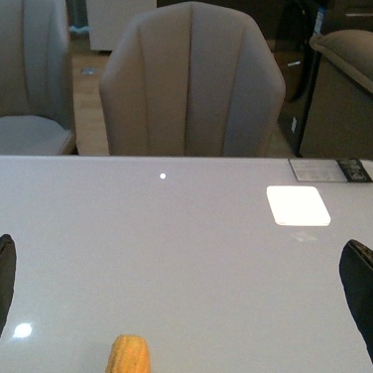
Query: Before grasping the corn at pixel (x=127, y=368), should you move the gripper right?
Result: No.
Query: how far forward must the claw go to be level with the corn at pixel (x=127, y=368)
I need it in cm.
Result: Still 14.9 cm.
